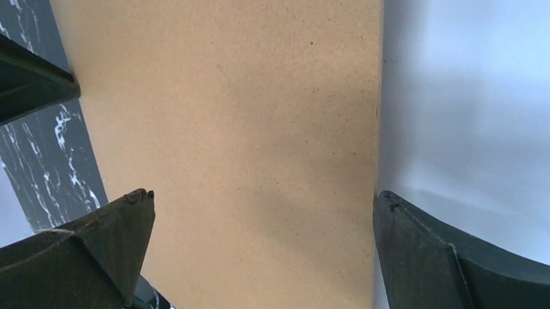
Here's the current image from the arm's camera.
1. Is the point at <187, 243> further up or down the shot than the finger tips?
down
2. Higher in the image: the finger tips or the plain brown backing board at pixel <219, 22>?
the plain brown backing board at pixel <219, 22>
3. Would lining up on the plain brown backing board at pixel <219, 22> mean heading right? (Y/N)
N
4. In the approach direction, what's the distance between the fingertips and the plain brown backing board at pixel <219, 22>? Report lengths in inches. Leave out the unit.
3.6
